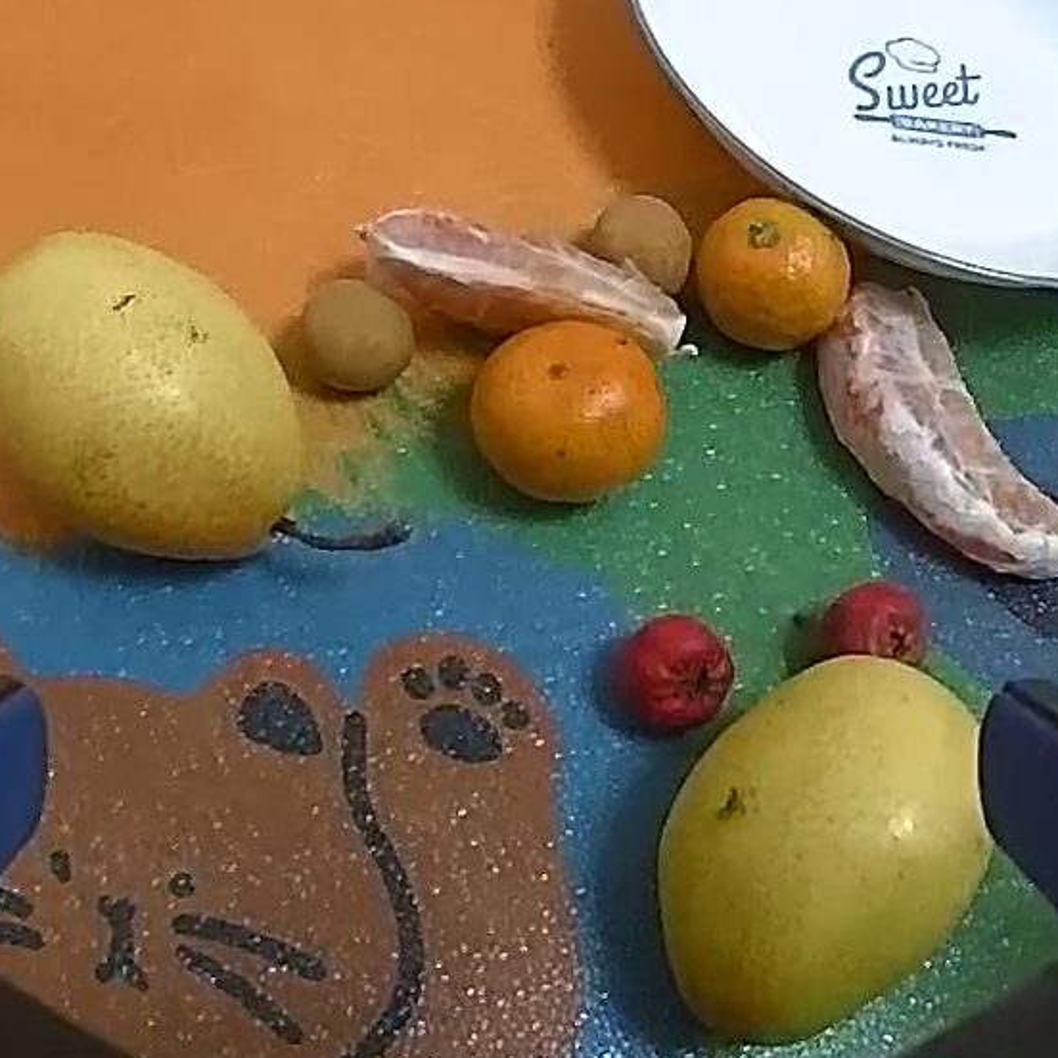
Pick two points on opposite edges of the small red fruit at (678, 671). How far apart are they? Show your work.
Physical size ≈ 2.6 cm
Edges: (616, 703), (726, 648)
Size in pixels = √((726 - 616)² + (703 - 648)²) = 123 px
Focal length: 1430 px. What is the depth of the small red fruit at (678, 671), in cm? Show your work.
Distance from the camera = focal length × physical size / size in pixels = 1430 × 2.6 / 123 = 30.2 cm
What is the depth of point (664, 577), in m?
0.33
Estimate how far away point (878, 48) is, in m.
0.44
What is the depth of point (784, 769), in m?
0.25
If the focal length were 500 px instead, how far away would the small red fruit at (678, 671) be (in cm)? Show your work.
Distance from the camera = focal length × physical size / size in pixels = 500 × 2.6 / 123 = 10.6 cm
